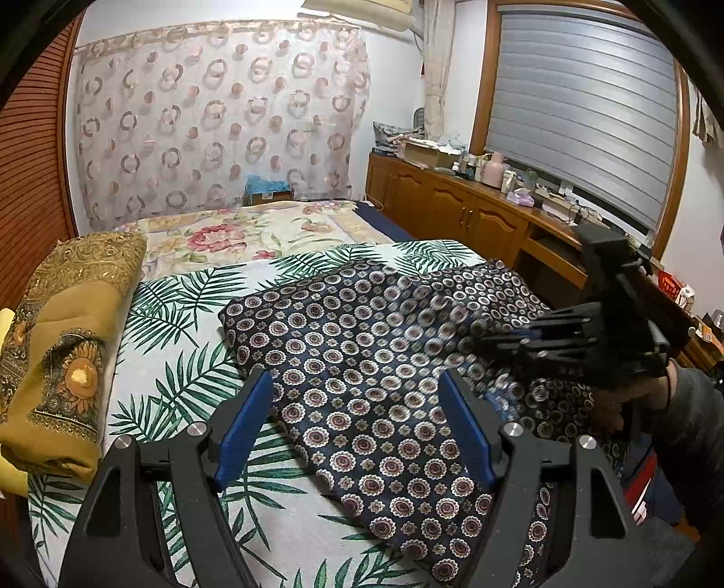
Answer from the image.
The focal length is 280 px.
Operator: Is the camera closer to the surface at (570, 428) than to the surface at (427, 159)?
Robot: Yep.
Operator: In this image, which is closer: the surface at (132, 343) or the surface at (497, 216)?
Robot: The surface at (132, 343).
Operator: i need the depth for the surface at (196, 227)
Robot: 105.7 centimetres.
